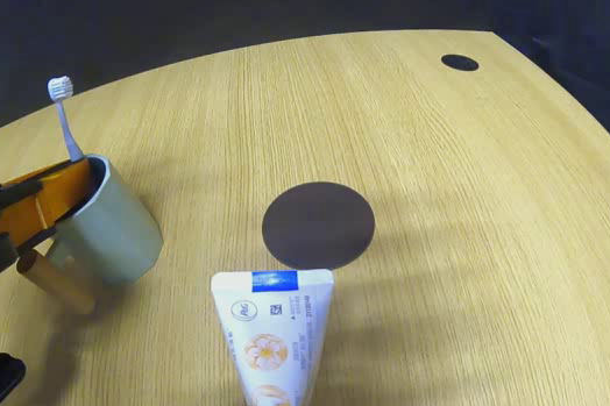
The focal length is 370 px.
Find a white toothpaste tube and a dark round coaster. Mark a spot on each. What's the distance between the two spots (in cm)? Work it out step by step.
White toothpaste tube: pixel (272, 303), depth ≈ 11.6 cm
Dark round coaster: pixel (319, 215), depth ≈ 28.4 cm
Offset across the image ≈ 6.5 cm
Depth offset = 28.4 − 11.6 = 16.8 cm
Distance = √(offset across the image² + depth offset²) = √(6.5² + 16.8²) = 18.0 cm
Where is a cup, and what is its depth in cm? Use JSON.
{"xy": [107, 235], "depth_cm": 24.2}
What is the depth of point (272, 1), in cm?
42.9
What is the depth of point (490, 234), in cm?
24.9
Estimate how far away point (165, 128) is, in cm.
40.1
